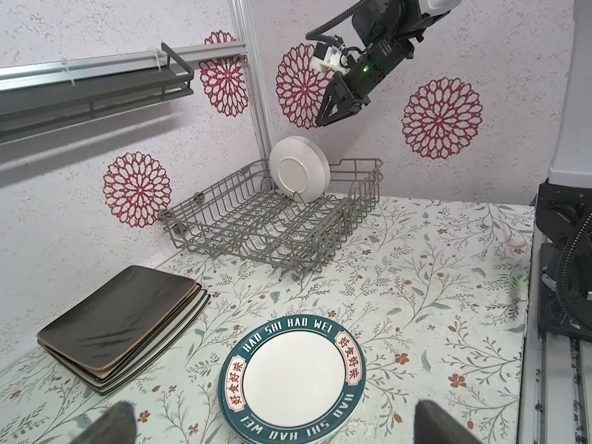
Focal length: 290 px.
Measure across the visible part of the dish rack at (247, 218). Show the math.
True size ≈ 52.9 cm
Edge pixels: (158, 218), (364, 218)
Size in pixels = 364 − 158 = 206 px
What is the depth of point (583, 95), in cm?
31.9
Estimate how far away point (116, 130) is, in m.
0.67
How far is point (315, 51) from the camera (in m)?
0.60
